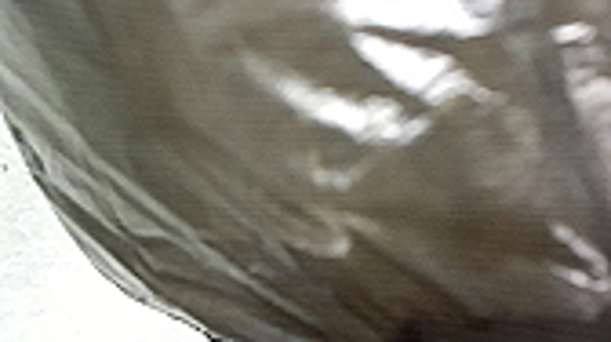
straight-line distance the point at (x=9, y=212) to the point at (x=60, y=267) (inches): 5.2
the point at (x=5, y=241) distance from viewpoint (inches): 23.4
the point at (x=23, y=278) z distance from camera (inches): 23.6
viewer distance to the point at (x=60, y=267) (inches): 24.5
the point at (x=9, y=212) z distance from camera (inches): 23.5
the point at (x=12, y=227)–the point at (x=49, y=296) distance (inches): 5.6
